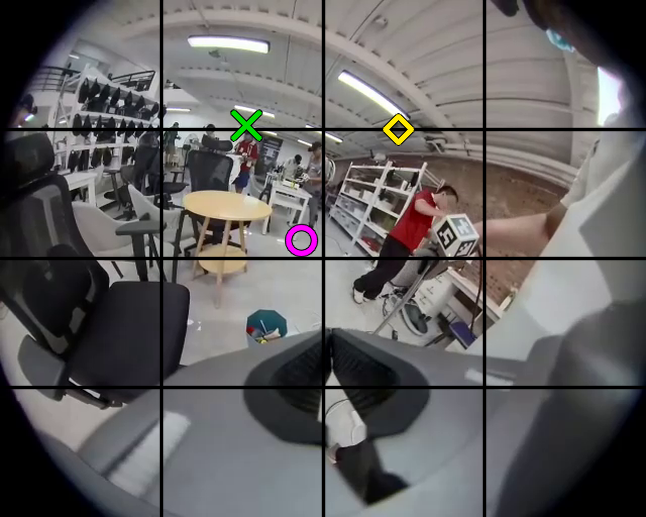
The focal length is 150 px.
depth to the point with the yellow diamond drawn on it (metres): 2.3
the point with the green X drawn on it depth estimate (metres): 4.0
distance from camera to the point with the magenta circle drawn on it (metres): 2.5
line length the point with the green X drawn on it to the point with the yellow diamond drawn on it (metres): 5.1
